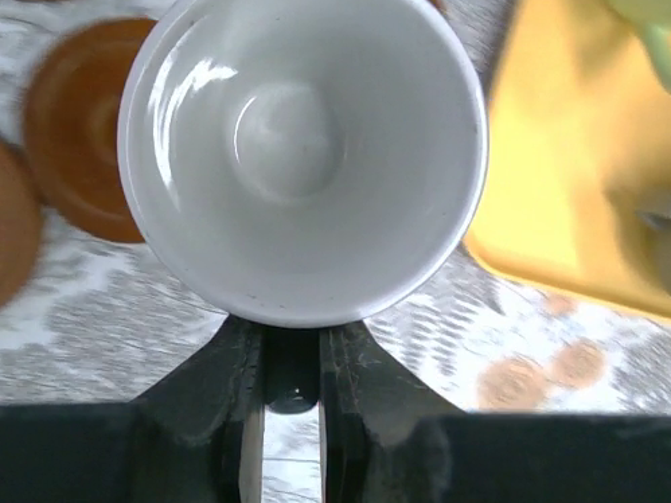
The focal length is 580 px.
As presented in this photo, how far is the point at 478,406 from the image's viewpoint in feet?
1.086

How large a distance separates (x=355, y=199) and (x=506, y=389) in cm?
24.1

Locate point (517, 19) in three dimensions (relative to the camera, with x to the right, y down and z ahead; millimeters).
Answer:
(92, -119, 295)

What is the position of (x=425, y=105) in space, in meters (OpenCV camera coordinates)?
(0.017, -0.029, 0.113)

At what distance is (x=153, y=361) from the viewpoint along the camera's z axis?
0.999 feet

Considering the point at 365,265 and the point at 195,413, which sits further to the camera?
the point at 365,265

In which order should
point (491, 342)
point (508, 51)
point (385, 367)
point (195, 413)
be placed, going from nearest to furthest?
point (195, 413) → point (385, 367) → point (508, 51) → point (491, 342)

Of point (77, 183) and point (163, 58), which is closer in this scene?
point (163, 58)

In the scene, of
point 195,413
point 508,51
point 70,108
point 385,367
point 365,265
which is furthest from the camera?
point 508,51

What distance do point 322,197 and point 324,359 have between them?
4.5 centimetres

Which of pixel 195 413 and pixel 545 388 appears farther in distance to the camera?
pixel 545 388

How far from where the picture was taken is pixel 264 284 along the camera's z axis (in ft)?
0.373

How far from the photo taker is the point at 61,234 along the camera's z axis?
11.35 inches

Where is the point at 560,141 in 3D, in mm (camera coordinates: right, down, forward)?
(119, -58, 311)

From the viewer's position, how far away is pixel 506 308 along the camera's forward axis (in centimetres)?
32.4

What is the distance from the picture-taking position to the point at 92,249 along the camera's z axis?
29.1cm

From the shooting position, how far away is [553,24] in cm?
30.0

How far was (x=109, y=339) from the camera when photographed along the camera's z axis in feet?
0.984

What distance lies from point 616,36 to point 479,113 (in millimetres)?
249

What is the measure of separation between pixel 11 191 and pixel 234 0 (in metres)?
0.222

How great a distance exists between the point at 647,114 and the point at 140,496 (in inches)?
13.46

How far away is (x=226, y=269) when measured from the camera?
0.112 meters

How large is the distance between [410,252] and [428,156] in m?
0.019
